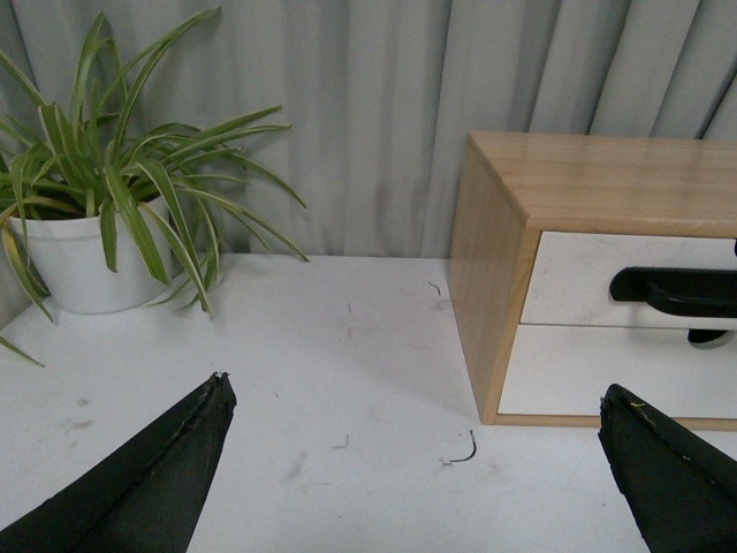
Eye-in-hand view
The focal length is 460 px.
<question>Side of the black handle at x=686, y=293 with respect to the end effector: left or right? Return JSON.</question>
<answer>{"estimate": "right"}</answer>
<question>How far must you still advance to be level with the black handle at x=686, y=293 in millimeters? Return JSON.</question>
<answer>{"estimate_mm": 206}</answer>
